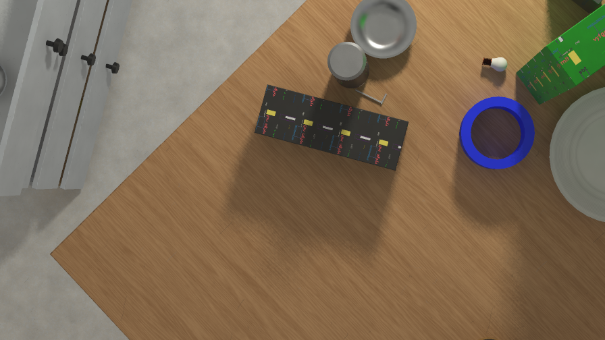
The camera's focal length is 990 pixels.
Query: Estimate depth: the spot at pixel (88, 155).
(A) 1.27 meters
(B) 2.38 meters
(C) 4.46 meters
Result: (B)
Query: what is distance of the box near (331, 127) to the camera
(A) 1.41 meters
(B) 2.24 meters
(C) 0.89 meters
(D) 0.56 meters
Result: (A)
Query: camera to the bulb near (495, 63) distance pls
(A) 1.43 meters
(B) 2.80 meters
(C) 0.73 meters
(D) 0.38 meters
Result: (A)
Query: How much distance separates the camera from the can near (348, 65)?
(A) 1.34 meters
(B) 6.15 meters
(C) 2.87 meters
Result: (A)
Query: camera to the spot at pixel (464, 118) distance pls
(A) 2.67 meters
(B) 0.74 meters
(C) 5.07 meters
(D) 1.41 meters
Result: (D)
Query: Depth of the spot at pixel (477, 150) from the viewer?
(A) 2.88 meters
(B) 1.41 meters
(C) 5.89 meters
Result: (B)
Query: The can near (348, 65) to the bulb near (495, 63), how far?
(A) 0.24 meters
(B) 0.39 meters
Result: (A)
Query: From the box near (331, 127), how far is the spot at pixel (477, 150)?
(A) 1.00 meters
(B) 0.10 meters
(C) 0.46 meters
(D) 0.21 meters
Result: (D)
